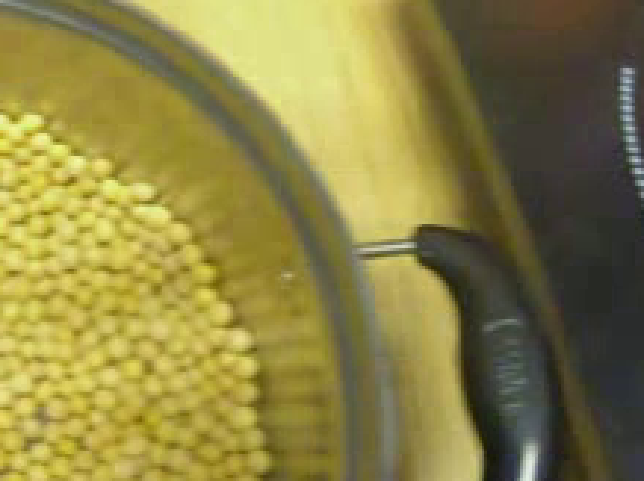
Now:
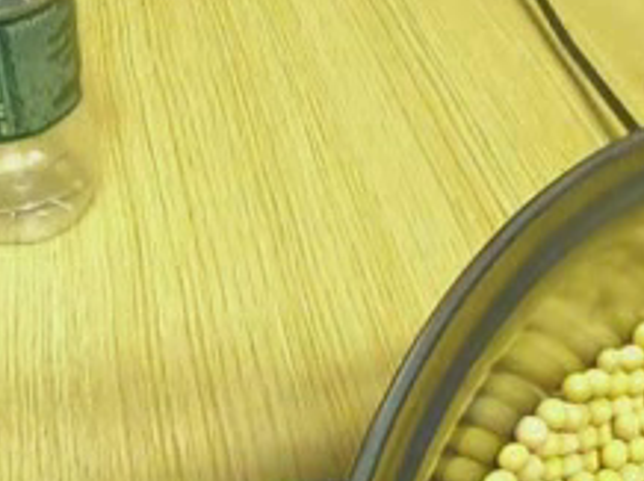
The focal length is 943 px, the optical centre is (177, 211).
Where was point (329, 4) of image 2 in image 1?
out of view
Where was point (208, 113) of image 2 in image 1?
out of view
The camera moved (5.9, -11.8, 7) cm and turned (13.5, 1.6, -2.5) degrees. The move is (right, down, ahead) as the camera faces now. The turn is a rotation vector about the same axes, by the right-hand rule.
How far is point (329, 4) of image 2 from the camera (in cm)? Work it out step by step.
Match in image 1: out of view, so can't triangulate
Depth by eye ≈ 48.2 cm
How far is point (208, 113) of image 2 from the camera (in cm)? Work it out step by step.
Match in image 1: out of view, so can't triangulate
Depth by eye ≈ 42.0 cm
